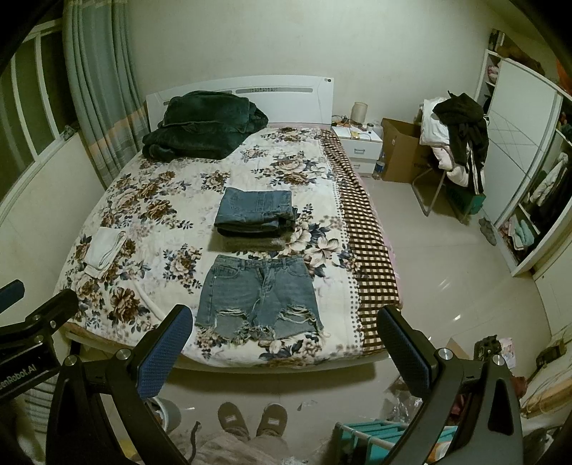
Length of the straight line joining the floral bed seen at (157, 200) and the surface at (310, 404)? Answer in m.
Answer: About 1.382 m.
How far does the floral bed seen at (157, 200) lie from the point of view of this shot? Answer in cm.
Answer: About 111.1 cm.
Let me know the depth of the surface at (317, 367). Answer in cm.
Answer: About 74.1 cm.
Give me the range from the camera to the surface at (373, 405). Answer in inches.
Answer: About 33.7 in.
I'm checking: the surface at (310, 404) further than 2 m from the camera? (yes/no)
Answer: No.
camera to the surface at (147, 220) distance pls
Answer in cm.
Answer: About 100.9 cm.
